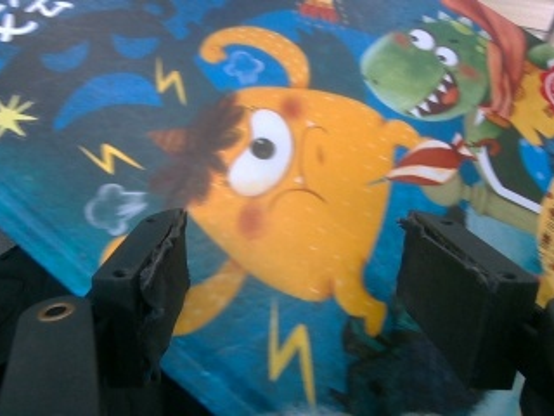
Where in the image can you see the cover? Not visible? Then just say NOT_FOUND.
<283, 163>
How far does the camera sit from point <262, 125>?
13.5 cm or so.
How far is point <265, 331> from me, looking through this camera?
About 10.9 cm.
